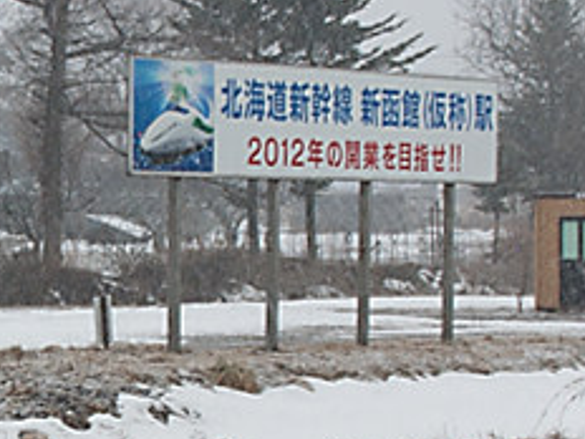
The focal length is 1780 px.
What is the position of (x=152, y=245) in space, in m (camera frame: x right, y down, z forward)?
(-4.28, 0.81, 54.32)

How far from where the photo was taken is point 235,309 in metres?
39.1

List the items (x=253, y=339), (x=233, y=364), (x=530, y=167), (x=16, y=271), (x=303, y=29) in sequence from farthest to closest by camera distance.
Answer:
(x=530, y=167)
(x=303, y=29)
(x=16, y=271)
(x=253, y=339)
(x=233, y=364)

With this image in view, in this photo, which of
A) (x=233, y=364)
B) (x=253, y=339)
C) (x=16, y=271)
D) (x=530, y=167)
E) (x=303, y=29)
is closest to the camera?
(x=233, y=364)

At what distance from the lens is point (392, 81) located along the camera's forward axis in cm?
2343

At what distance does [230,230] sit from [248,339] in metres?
26.0

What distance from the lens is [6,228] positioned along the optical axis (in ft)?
164

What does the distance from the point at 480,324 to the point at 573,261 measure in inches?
233

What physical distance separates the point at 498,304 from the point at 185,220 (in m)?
36.7

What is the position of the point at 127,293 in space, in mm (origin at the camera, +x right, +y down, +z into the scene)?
(-4153, 1877, 44661)

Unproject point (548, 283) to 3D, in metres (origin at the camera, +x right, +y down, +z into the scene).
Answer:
(5.54, 1.40, 39.46)

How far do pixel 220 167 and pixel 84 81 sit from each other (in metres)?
26.7

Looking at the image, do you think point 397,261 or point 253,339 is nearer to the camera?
point 253,339

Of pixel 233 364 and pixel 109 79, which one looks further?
pixel 109 79

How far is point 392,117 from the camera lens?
23.4 metres

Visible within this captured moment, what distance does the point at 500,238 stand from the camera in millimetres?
63001

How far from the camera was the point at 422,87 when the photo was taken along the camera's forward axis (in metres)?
23.7

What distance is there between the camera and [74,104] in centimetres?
4779

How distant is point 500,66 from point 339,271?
81.0ft

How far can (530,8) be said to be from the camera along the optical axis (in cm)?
7192

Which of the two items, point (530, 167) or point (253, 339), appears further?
point (530, 167)

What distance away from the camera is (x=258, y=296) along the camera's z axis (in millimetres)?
46911

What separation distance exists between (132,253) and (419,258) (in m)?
16.7
